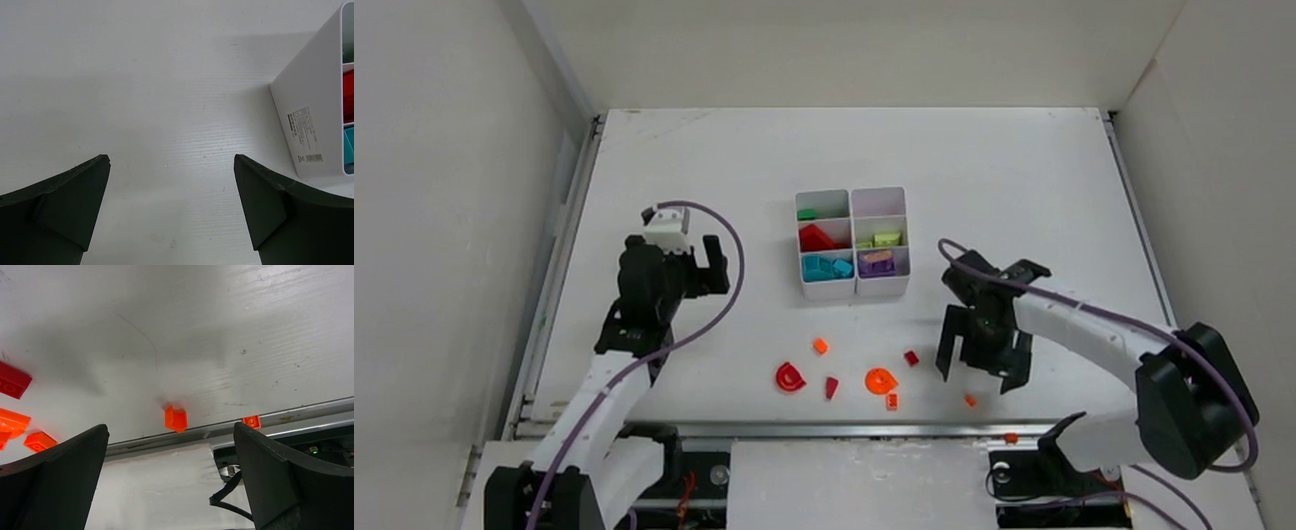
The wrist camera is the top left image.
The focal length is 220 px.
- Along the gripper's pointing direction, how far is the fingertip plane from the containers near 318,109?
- About 7.9 cm along the axis.
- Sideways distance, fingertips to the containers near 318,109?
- Roughly 15.2 cm to the right.
